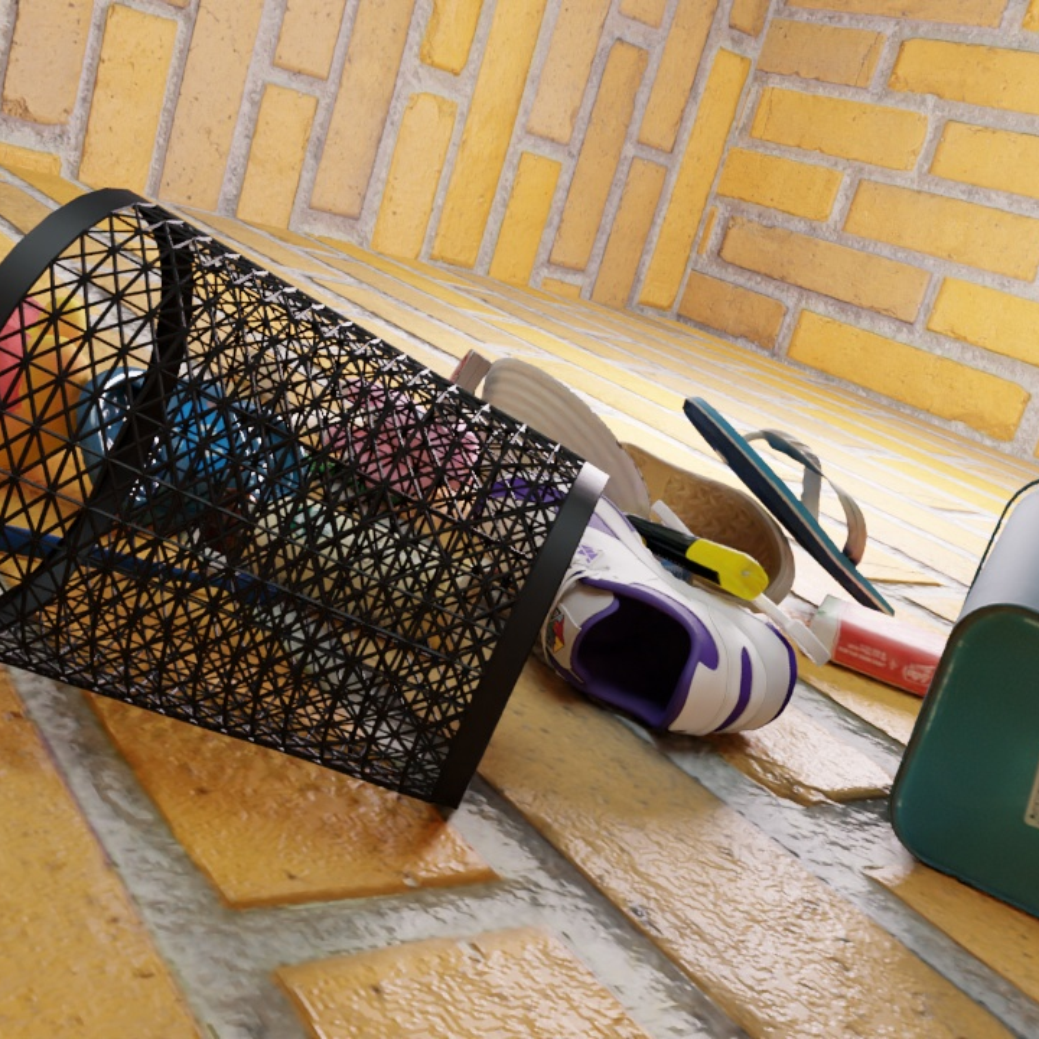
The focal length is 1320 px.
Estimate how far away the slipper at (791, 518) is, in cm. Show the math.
Opposite edges: (700, 398), (893, 614)
Physical span across the view ≈ 23.0 cm
Span in the image = √((893 - 700)² + (614 - 398)²) = 290 px
Distance = focal length × physical span / span in the image = 1320 × 23.0 / 290 = 104.7 cm
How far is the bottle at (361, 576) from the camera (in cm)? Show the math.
Opposite edges: (218, 498), (481, 585)
Physical span across the view ≈ 16.3 cm
Span in the image = √((481 - 218)² + (585 - 498)²) = 277 px
Distance = focal length × physical span / span in the image = 1320 × 16.3 / 277 = 77.7 cm
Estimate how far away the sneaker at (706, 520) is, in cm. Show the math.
Opposite edges: (624, 443), (793, 582)
Physical span across the view ≈ 18.1 cm
Span in the image = √((793 - 624)² + (582 - 443)²) = 219 px
Distance = focal length × physical span / span in the image = 1320 × 18.1 / 219 = 109.1 cm
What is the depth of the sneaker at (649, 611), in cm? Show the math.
Opposite edges: (566, 569), (773, 721)
Physical span across the view ≈ 15.3 cm
Span in the image = √((773 - 566)² + (721 - 569)²) = 257 px
Distance = focal length × physical span / span in the image = 1320 × 15.3 / 257 = 78.6 cm
